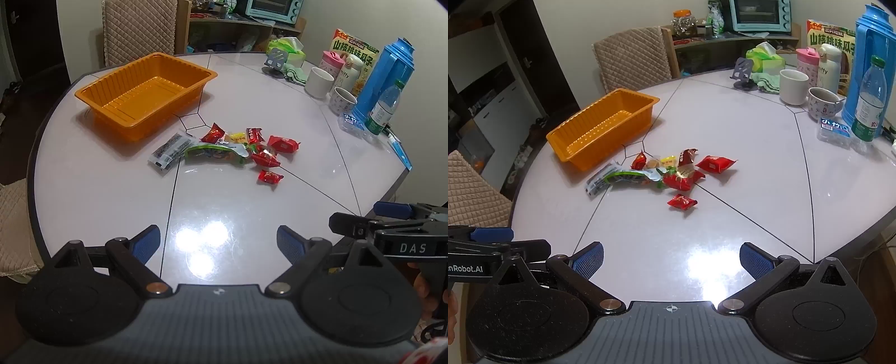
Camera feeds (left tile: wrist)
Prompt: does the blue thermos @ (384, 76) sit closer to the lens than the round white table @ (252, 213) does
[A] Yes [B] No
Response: B

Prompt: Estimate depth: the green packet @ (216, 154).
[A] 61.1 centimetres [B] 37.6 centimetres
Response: B

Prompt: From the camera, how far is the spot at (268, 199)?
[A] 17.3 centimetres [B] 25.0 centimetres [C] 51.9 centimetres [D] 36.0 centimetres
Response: D

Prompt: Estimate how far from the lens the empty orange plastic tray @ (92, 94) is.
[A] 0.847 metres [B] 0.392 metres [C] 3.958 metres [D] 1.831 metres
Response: B

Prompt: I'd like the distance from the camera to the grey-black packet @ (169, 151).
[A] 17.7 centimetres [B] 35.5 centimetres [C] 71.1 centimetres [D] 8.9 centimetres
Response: B

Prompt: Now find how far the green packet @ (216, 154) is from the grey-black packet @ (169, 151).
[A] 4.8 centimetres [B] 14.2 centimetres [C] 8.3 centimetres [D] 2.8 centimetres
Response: C

